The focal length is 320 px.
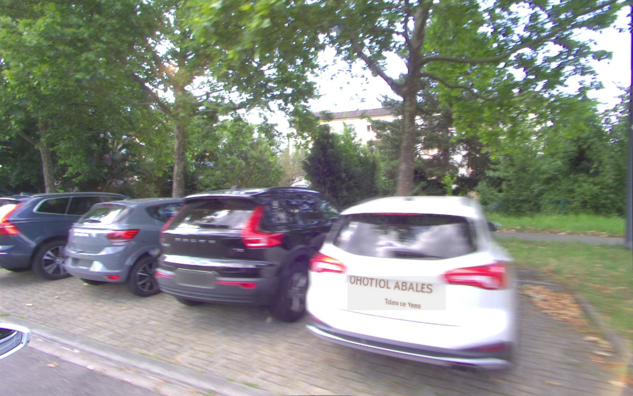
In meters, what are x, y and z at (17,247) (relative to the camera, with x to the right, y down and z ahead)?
(-5.38, 0.74, 5.82)

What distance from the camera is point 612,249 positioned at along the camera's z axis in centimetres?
875

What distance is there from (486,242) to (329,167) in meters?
13.6

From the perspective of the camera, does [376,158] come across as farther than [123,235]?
Yes

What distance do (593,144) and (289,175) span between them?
70.5 ft

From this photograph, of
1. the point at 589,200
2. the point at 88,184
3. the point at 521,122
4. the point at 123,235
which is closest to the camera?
the point at 123,235

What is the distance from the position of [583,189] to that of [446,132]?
8.85 meters

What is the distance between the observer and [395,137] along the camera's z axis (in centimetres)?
2386

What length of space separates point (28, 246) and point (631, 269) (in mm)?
10777

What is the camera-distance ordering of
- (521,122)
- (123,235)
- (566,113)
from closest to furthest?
(123,235), (566,113), (521,122)

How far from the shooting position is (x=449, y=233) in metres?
2.56

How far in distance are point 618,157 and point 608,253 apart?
469 inches

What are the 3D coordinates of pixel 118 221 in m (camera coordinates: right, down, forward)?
(-3.01, 0.25, 4.91)

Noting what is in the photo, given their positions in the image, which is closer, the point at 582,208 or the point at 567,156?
the point at 582,208

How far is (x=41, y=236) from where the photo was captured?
19.9 feet

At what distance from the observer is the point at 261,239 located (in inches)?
144

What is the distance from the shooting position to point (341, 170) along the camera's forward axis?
16020 mm

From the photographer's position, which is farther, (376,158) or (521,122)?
(376,158)

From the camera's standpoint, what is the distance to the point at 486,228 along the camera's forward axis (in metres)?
2.58

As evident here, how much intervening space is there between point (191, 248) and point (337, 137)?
42.3 ft

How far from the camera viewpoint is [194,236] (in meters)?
3.59

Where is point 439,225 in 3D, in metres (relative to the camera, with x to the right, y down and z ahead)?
(0.96, 0.16, 2.54)

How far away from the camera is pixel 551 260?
6.68m
